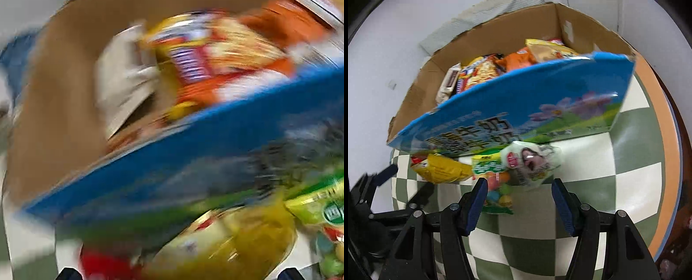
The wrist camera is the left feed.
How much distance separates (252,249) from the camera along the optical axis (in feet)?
0.400

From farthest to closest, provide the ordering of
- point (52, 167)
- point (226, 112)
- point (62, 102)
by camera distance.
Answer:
point (62, 102) > point (52, 167) > point (226, 112)

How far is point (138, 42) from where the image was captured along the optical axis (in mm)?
271

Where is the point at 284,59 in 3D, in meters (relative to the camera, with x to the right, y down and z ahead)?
(0.081, -0.062, 0.184)

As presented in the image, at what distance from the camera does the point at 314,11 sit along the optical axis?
25.3cm

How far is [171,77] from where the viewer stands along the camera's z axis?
0.252 m

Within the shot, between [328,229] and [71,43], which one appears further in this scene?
[71,43]

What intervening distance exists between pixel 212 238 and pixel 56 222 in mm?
80

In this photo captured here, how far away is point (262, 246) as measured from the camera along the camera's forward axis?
12.3cm

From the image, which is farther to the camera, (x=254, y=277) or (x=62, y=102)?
(x=62, y=102)

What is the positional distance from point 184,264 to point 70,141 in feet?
0.405

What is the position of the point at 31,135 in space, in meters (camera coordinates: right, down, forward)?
(-0.087, -0.006, 0.154)

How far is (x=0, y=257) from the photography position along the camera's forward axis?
0.229m

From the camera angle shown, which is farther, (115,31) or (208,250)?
(115,31)

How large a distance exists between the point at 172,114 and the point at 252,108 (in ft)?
0.411

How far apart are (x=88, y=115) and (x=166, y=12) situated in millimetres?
154

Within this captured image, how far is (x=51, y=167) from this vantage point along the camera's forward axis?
0.156m

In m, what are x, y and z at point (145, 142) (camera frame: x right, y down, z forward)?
(-0.009, 0.001, 0.095)

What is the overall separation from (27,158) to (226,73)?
0.139m

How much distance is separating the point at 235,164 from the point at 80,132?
0.457 feet

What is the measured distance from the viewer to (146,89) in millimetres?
234

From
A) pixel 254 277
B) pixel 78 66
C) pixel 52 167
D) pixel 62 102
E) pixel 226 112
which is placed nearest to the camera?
pixel 226 112

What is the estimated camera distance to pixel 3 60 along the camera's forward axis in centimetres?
125.7
